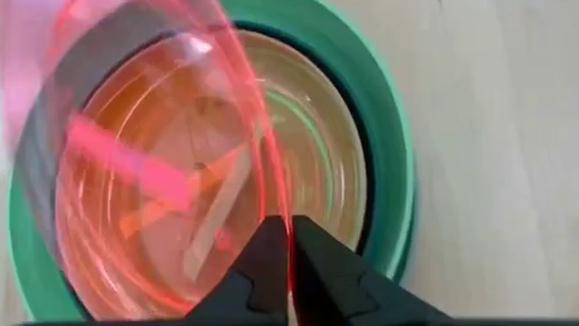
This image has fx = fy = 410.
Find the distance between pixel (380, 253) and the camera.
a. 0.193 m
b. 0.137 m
a
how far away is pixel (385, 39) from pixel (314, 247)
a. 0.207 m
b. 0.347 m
a
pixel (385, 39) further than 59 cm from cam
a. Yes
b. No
b
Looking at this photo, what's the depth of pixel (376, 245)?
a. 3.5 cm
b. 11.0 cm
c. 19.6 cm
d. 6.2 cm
c
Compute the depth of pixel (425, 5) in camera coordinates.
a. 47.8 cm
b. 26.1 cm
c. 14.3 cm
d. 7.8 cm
b
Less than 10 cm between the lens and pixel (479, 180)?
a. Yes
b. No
b
